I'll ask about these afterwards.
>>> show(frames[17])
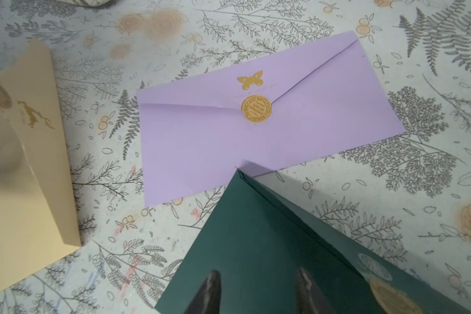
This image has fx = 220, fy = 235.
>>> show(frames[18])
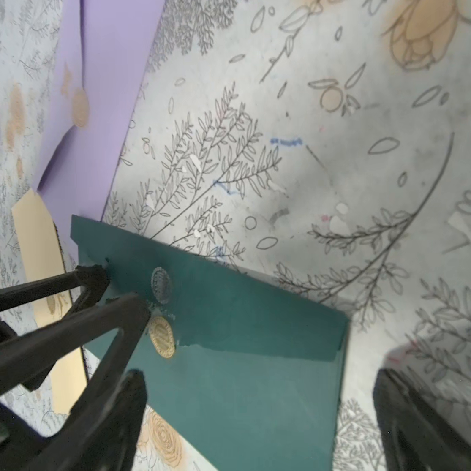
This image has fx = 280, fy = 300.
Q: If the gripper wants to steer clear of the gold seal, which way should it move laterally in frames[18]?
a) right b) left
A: a
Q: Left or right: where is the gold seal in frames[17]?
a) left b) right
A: b
